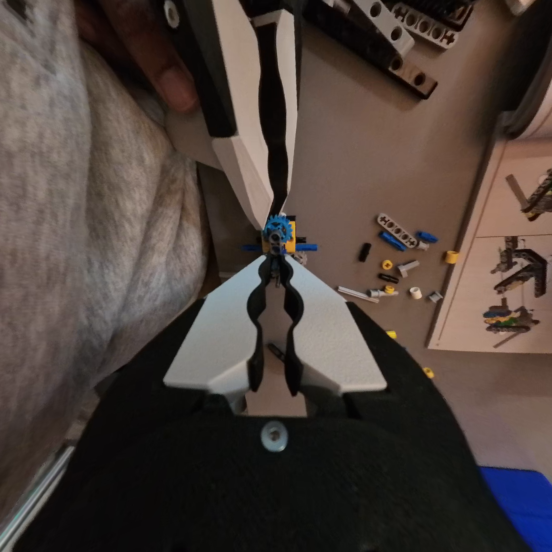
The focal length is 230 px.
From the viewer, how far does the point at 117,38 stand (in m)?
0.109

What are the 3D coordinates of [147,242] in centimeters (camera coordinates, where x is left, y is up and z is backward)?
(8.4, 2.2, -15.1)

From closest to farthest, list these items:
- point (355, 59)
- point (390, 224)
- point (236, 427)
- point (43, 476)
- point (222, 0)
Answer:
point (236, 427)
point (222, 0)
point (355, 59)
point (390, 224)
point (43, 476)

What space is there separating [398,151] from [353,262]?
0.283 feet

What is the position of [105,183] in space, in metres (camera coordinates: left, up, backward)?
(0.085, 0.046, -0.116)

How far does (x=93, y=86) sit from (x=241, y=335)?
132 millimetres

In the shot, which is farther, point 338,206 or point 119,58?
point 338,206

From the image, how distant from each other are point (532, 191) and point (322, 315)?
185 millimetres

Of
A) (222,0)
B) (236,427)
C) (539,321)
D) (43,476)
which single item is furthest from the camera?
(43,476)

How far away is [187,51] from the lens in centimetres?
7.6

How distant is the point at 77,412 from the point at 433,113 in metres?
0.283

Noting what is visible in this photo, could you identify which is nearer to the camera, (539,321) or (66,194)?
(66,194)

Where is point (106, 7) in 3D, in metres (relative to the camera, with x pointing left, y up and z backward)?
(0.062, 0.098, -0.085)

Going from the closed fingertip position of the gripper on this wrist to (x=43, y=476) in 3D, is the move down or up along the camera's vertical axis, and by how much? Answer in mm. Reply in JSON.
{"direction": "down", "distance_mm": 1026}

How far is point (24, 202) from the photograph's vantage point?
0.074 metres

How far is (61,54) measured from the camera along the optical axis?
0.267ft

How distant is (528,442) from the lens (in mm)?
288

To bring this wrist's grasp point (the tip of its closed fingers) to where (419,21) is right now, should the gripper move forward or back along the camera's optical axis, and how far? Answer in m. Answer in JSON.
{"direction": "back", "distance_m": 0.028}

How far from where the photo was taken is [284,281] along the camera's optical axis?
130 millimetres

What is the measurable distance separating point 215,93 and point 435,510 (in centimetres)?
12.6

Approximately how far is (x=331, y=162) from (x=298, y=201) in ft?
0.115

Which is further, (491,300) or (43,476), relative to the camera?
(43,476)

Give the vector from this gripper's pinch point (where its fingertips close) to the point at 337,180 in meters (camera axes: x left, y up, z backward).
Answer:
(-0.046, 0.056, -0.019)

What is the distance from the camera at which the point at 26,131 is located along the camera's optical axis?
73mm

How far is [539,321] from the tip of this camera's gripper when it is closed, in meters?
0.242

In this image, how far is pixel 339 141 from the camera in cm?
16.0

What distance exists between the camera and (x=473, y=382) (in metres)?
0.252
